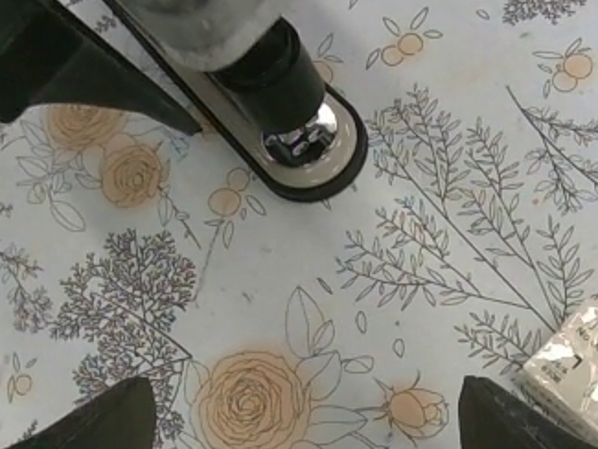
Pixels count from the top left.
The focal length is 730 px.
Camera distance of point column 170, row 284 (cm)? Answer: Around 26.7 centimeters
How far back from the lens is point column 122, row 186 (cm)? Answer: Around 28.8 centimeters
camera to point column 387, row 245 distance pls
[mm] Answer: Around 250 millimeters
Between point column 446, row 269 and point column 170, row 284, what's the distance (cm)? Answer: Around 10.0 centimeters
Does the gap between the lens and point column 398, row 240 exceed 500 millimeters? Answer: No
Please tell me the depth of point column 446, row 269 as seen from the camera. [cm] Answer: Around 24.2 centimeters
